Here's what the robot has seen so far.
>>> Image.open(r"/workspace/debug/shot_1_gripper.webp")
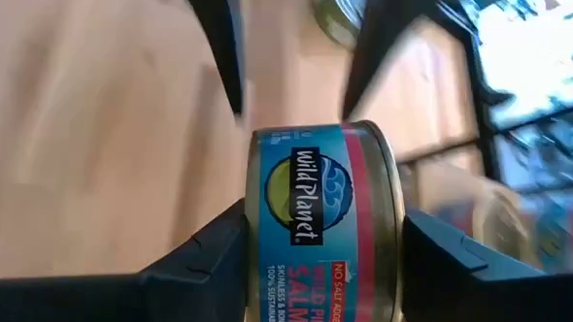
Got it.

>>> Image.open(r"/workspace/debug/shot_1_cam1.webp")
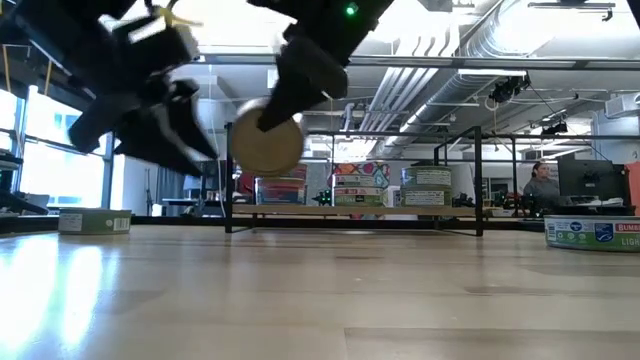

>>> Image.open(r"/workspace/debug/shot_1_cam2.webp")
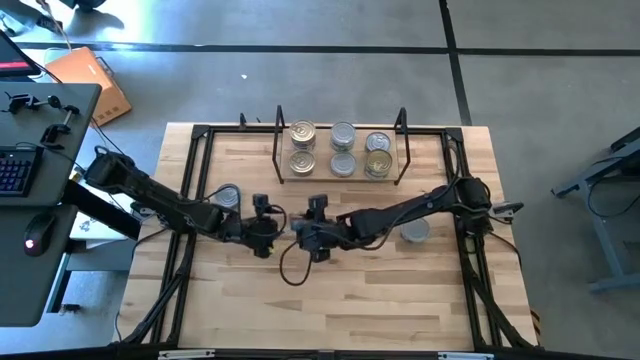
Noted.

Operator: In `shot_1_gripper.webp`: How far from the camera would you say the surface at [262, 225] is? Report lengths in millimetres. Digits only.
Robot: 85
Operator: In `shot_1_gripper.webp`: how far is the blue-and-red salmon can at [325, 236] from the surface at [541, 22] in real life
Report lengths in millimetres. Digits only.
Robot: 3872
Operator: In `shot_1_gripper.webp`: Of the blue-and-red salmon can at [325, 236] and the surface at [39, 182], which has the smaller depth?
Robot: blue-and-red salmon can at [325, 236]
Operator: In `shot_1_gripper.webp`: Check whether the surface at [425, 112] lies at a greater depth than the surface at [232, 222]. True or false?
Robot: True.
